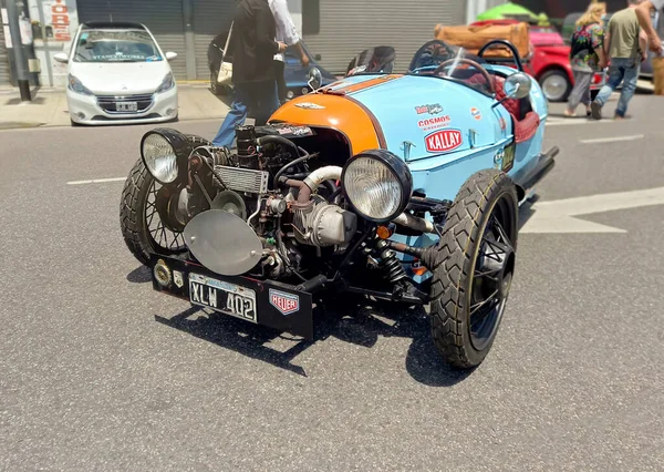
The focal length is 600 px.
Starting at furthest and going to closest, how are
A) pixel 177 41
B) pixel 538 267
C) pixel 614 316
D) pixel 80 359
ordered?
pixel 177 41
pixel 538 267
pixel 614 316
pixel 80 359

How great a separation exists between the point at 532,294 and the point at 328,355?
1.57 meters

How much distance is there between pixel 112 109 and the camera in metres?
9.90

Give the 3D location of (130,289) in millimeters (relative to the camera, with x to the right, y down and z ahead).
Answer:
(-1289, 343, 3852)

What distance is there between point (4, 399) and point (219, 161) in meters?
1.50

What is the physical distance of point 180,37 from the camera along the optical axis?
1549cm

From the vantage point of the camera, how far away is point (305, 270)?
10.4 ft

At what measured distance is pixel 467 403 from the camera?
8.98ft

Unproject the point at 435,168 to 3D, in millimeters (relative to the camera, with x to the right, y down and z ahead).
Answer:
(614, -397, 3580)

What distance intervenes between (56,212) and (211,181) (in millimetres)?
2918

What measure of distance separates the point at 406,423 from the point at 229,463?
2.51 ft

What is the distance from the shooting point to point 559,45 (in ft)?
46.0

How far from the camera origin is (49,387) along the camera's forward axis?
2805 mm

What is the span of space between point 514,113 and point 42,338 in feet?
14.1

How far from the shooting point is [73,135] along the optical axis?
927cm

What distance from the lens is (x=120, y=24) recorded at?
37.9ft

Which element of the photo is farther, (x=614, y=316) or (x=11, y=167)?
(x=11, y=167)

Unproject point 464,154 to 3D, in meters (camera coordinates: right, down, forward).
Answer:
(0.85, -0.52, 3.88)

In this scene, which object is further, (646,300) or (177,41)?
(177,41)

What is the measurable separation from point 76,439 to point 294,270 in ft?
4.00

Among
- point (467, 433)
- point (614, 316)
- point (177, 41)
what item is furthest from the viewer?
point (177, 41)

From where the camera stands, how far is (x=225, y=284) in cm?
293

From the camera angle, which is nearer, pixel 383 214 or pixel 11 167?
pixel 383 214
